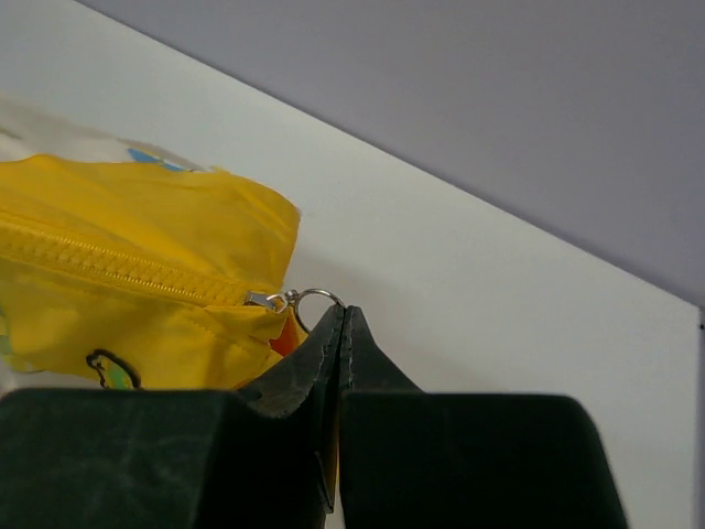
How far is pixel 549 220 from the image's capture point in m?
0.561

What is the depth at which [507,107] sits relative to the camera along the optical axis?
45.5 centimetres

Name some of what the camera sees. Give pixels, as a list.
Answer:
- closed yellow zipper (122, 265)

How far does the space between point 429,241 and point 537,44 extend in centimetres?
24.0

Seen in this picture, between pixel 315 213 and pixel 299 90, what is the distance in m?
0.177

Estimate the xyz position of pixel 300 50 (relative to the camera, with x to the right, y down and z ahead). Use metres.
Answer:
(-0.073, -0.255, 0.518)

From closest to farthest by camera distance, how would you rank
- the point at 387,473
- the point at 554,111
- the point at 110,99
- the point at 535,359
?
1. the point at 387,473
2. the point at 554,111
3. the point at 535,359
4. the point at 110,99

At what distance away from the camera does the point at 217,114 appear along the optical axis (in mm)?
567

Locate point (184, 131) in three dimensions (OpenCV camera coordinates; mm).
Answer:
(-224, -165, 546)

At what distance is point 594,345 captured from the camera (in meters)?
0.506

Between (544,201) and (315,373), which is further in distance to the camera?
(544,201)

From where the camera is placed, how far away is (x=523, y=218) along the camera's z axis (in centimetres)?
57.8

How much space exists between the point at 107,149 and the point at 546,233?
1.848 feet

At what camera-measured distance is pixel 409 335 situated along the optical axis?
1.562 feet

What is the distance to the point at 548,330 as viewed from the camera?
19.99 inches

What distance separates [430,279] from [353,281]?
0.304 ft

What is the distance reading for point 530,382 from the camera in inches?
18.63

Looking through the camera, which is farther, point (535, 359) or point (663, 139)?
point (535, 359)
